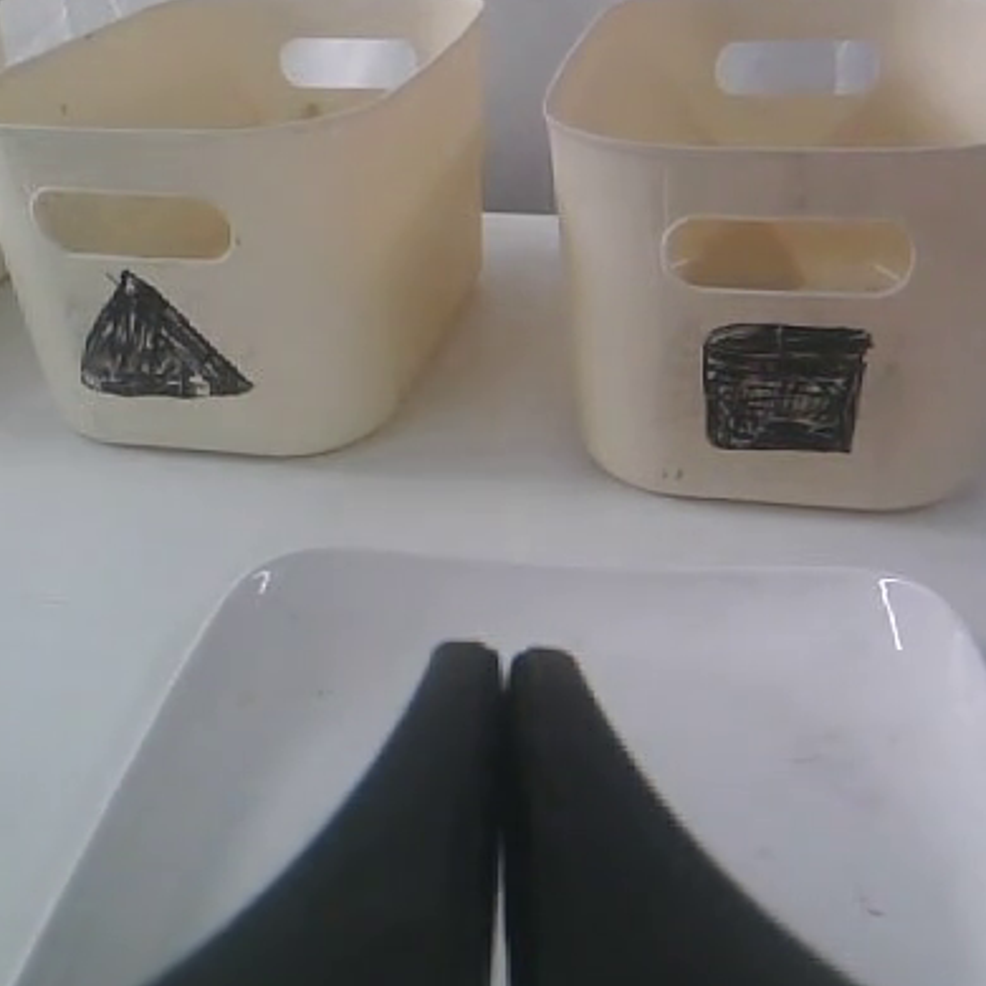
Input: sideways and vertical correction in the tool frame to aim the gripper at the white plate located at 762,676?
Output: Move 8.1 centimetres to the right and 13.8 centimetres down.
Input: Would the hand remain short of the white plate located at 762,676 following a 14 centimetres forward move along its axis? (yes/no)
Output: Yes.
